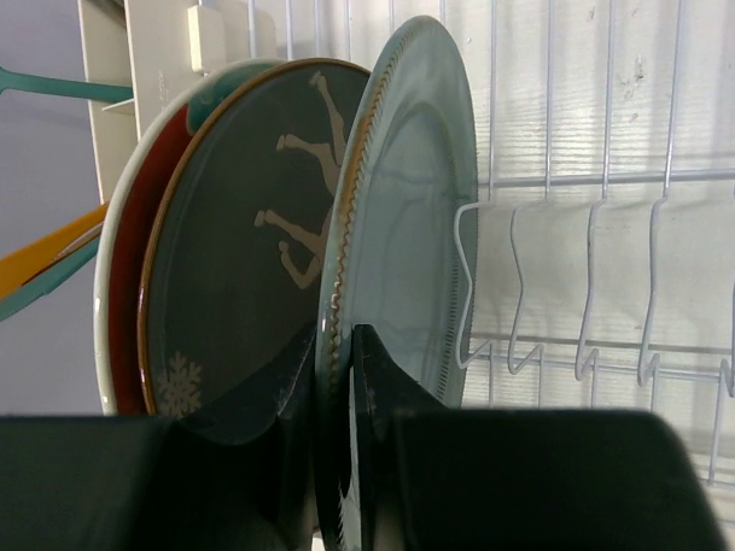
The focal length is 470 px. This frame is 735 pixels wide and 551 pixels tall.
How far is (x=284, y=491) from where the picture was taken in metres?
0.071

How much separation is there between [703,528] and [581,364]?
0.958 ft

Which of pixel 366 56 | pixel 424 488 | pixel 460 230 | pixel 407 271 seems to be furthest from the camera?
pixel 366 56

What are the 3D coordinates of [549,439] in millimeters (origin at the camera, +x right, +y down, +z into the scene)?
(13, 11, 33)

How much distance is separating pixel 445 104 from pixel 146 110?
0.133 metres

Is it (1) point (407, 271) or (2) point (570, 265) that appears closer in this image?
(1) point (407, 271)

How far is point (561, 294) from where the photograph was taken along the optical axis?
295 millimetres

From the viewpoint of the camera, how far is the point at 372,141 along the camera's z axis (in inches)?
5.07

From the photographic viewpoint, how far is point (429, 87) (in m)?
0.191

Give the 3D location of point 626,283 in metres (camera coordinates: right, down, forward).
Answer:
(0.154, 0.005, 0.281)

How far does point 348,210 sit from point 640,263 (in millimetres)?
230

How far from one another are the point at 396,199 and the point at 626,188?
161 millimetres

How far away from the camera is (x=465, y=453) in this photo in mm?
32

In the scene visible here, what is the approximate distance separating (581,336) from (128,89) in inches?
11.43

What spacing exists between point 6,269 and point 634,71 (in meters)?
0.330

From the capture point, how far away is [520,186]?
0.294 meters

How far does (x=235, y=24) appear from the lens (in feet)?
0.803

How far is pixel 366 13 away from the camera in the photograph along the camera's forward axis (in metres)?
0.312

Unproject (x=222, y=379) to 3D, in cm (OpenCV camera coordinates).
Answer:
(-5.0, 3.6, 16.1)

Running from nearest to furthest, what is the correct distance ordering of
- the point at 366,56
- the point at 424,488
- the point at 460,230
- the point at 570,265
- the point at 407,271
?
the point at 424,488 → the point at 407,271 → the point at 460,230 → the point at 570,265 → the point at 366,56

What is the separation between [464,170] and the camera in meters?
0.243

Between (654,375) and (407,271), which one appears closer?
(407,271)

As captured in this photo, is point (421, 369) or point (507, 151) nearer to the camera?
point (421, 369)
